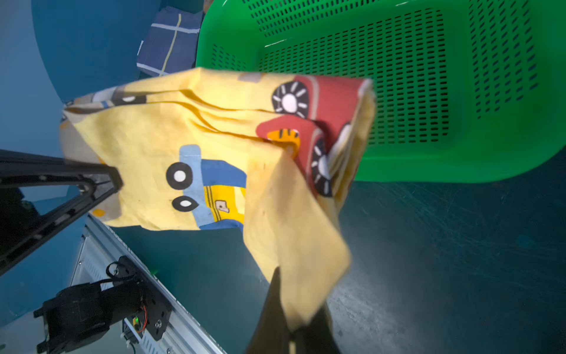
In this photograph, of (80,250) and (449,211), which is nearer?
(449,211)

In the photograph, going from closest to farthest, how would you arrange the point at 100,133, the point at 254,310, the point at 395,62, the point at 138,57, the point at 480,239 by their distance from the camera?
the point at 100,133 → the point at 480,239 → the point at 395,62 → the point at 254,310 → the point at 138,57

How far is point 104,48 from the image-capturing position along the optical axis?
1.595ft

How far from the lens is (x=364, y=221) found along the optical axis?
0.881 feet

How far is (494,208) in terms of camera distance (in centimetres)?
21.5

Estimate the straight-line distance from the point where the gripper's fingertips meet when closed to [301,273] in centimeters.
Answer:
3.8

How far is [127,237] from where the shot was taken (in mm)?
498

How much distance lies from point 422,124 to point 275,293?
0.27m

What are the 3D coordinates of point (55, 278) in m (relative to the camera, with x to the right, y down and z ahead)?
(-0.658, 0.292, 0.576)

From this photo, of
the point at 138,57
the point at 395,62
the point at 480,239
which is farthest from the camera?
the point at 138,57

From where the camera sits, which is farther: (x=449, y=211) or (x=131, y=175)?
(x=449, y=211)

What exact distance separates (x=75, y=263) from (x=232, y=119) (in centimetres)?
83.3

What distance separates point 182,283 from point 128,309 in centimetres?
12.7

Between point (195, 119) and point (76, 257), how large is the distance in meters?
0.80

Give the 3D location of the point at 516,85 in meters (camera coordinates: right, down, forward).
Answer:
(0.195, -0.066, 0.164)

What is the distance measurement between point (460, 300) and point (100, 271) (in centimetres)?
75.3

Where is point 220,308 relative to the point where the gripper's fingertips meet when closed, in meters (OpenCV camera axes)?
(-0.110, 0.177, 0.257)

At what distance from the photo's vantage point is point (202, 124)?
11.2cm

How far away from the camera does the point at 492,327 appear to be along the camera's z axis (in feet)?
0.67

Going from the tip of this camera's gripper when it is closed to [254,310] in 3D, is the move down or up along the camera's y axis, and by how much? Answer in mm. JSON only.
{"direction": "down", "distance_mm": 161}

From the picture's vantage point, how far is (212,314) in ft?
1.18

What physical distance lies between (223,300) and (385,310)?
26.1 centimetres

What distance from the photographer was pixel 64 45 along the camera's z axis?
0.43 meters

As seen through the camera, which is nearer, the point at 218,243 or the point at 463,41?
the point at 463,41

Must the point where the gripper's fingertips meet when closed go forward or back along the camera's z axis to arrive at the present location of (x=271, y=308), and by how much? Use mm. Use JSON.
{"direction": "back", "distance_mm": 29}

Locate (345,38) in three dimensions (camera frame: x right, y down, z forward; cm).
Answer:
(9.6, -18.3, 29.5)

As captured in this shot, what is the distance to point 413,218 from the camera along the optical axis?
0.24 m
